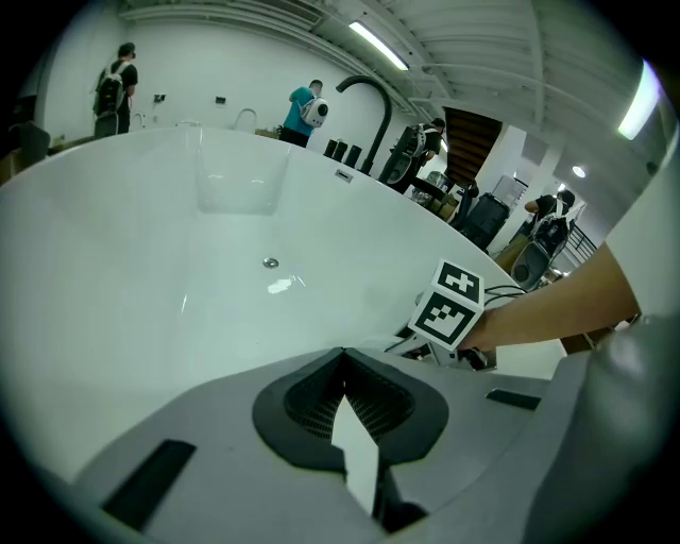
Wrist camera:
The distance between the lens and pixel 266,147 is 30.5 inches.
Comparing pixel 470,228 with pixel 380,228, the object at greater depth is pixel 470,228.
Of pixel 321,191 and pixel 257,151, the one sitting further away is pixel 257,151.
